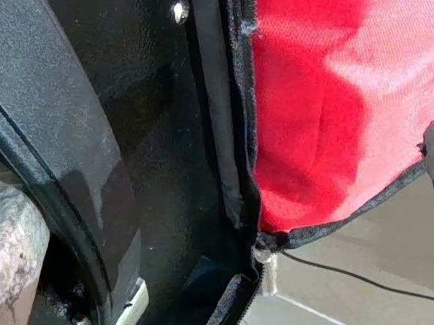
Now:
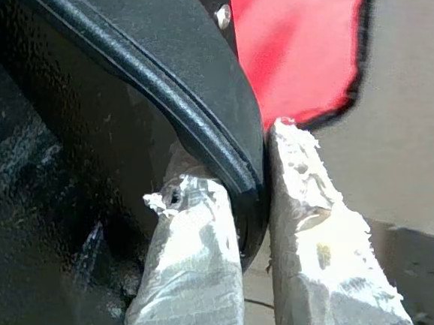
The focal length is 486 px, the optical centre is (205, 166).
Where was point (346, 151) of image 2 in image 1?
out of view
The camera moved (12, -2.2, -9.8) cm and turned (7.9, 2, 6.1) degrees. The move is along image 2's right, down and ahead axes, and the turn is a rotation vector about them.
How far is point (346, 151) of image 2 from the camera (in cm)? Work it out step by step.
Match in image 1: out of view, so can't triangulate
Depth ≈ 38.8 cm
